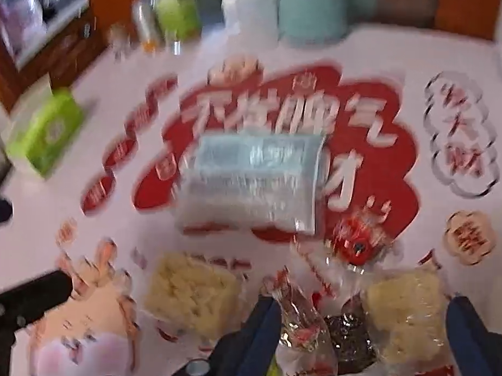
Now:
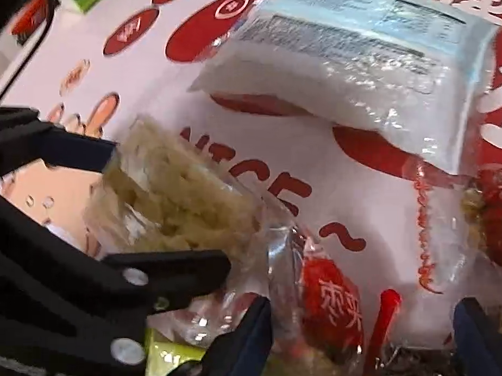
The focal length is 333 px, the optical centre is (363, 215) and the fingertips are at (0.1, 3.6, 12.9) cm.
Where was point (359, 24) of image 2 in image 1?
[247, 169]
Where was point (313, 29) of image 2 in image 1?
[225, 180]
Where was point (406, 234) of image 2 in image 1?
[304, 270]
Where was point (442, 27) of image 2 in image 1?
[291, 152]
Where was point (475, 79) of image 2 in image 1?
[315, 178]
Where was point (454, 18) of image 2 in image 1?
[297, 143]
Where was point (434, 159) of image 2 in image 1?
[302, 231]
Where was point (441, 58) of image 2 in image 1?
[294, 173]
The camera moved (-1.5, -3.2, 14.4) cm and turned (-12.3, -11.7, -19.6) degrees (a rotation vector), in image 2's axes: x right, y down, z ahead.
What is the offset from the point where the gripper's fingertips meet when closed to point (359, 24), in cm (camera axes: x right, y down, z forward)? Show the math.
Same point in image 1: (247, 169)
Lens distortion: too large to triangulate
Depth by eye ≈ 15.4 cm
Right of the camera ≈ -0.2 cm
Down from the camera ≈ -10.1 cm
Offset = (right, down, depth) - fingertips = (-0.2, -10.1, 15.4) - (0.1, 3.6, 12.9) = (-0.3, -13.7, 2.5) cm
Between the fingers? no
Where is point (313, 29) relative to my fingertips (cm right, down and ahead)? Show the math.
Same point in image 1: (225, 180)
Lens distortion: too large to triangulate
Depth by eye ≈ 15.1 cm
Right of the camera ≈ -2.6 cm
Down from the camera ≈ -9.6 cm
Offset = (right, down, depth) - fingertips = (-2.6, -9.6, 15.1) - (0.1, 3.6, 12.9) = (-2.7, -13.2, 2.2) cm
Between the fingers? no
